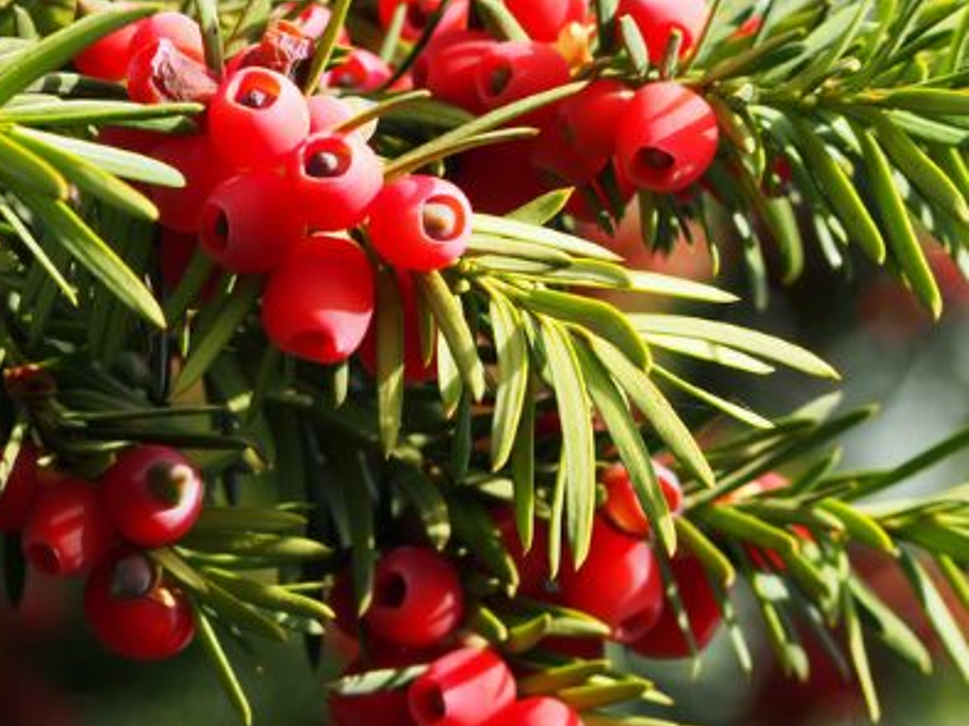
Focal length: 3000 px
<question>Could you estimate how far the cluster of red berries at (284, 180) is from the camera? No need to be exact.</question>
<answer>I'd say 244 mm.</answer>
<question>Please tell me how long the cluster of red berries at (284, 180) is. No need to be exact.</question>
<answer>It measures roughly 31 mm.</answer>
